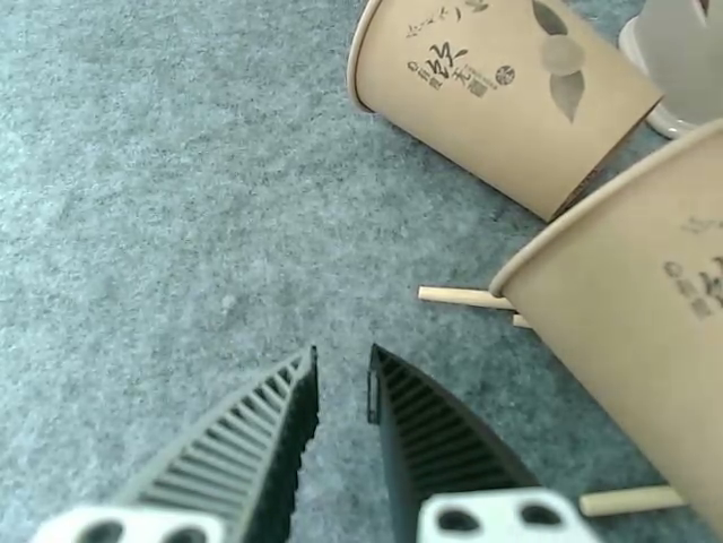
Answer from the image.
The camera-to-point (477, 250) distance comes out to 0.166 m.
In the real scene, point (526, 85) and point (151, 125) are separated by 0.128 m, point to point.
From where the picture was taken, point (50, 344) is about 0.159 m away.
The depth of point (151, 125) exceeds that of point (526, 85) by 0.052 m.
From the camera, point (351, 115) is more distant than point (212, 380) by 0.030 m.
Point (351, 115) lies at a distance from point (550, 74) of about 0.074 m.
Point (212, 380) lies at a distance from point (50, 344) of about 0.052 m.
